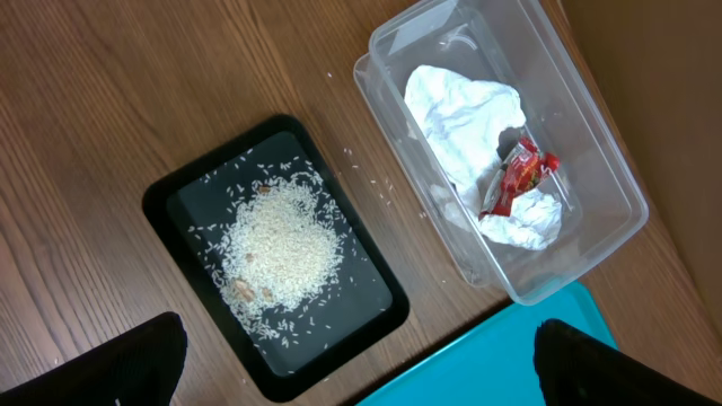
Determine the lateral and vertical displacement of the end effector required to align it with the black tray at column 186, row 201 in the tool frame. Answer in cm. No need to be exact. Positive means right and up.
(-20, -10)
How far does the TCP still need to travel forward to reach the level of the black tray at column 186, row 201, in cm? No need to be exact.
30
